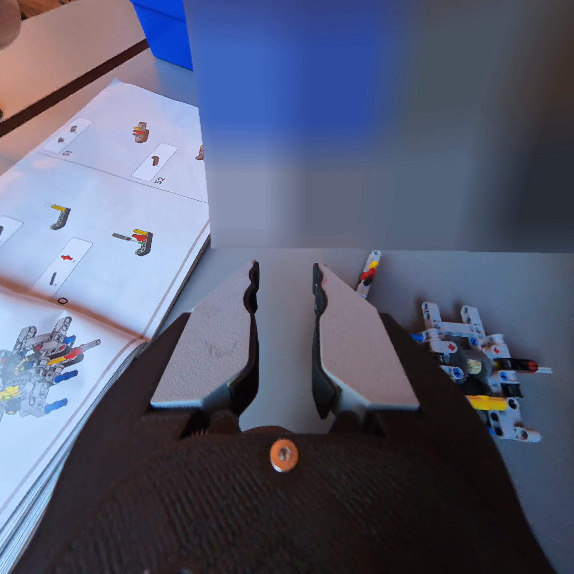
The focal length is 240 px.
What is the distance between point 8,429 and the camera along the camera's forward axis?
13.4 centimetres

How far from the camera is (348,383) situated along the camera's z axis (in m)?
0.068

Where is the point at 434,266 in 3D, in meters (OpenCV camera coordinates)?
(0.134, -0.018, 0.218)

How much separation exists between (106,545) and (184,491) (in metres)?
0.012

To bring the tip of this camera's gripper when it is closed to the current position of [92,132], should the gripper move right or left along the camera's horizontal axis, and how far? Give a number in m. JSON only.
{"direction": "left", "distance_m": 0.199}

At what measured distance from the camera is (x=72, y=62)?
0.307 m

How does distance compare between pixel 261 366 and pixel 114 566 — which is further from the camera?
pixel 261 366

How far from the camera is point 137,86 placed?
284 mm

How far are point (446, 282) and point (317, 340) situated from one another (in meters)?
0.184

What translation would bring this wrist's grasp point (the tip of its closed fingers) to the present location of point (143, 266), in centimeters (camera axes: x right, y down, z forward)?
(-11.2, -0.1, 3.6)

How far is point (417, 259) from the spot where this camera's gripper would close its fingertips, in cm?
13.8

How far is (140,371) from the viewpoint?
0.234 feet

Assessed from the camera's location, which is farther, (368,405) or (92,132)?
(92,132)

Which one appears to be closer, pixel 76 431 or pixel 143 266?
pixel 76 431

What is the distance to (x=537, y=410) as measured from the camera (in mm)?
172

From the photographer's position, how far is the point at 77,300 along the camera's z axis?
17.2cm

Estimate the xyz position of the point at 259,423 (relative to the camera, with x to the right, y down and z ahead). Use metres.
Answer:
(-0.017, 0.087, 0.153)

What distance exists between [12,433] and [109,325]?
70 mm

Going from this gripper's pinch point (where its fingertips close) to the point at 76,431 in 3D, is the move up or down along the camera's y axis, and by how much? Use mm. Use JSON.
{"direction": "down", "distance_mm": 97}

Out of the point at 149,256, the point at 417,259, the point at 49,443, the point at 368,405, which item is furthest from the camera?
the point at 417,259

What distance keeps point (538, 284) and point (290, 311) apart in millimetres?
230

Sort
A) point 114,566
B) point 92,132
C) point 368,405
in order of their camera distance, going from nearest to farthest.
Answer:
point 114,566 < point 368,405 < point 92,132

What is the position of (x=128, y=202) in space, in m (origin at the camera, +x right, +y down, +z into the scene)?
(-0.141, -0.075, 0.213)

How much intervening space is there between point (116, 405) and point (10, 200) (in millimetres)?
255

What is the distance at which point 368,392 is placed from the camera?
6.6cm

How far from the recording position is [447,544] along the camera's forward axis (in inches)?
1.54

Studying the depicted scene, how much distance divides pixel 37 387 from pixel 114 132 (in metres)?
0.246
